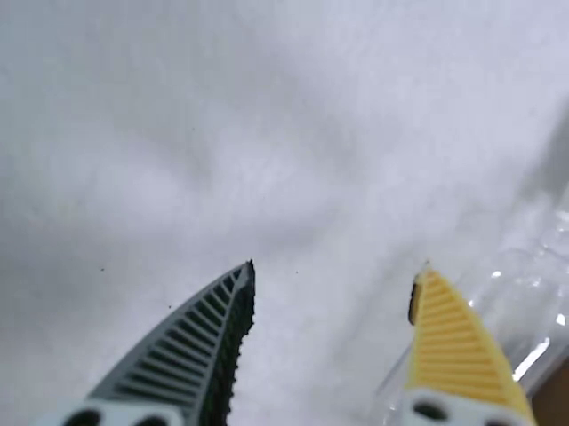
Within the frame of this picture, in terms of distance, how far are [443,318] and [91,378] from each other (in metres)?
0.148

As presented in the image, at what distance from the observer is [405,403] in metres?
0.075

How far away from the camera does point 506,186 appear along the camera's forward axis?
0.152 meters

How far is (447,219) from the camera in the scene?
0.155m

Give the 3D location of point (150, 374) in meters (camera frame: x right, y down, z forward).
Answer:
(-0.028, 0.033, 0.082)

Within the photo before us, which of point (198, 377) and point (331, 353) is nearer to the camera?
point (198, 377)

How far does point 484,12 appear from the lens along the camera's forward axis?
0.429 ft

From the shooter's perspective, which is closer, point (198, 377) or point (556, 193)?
point (198, 377)

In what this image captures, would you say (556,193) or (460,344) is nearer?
(460,344)

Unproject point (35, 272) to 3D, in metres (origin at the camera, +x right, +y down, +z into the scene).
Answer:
(-0.095, 0.022, 0.152)

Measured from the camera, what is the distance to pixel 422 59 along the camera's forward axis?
0.135 metres

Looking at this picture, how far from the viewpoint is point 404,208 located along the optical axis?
15.3 cm

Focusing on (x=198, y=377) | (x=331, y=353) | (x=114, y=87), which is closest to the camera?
(x=198, y=377)

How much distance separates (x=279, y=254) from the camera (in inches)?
6.08

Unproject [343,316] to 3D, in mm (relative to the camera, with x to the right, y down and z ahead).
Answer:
(24, 43, 166)

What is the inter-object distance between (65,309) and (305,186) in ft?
0.344

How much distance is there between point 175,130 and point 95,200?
0.039m

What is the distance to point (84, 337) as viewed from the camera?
6.34 inches

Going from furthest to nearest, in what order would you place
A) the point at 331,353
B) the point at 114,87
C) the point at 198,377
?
the point at 331,353 → the point at 114,87 → the point at 198,377

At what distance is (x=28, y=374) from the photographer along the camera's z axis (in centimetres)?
16.8

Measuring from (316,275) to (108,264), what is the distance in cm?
7.9

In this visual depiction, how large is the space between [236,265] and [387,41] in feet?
0.313

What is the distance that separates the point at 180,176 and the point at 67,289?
64mm
